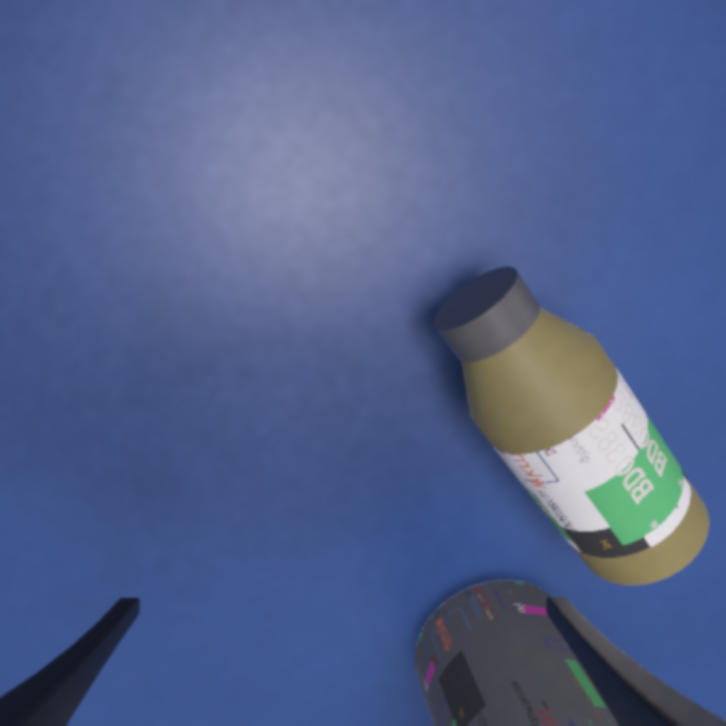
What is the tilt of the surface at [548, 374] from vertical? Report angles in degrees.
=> 65 deg
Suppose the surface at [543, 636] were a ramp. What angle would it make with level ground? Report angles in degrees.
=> 90 deg
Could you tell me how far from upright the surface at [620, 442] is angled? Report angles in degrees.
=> 73 deg
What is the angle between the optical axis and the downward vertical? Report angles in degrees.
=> 19 deg
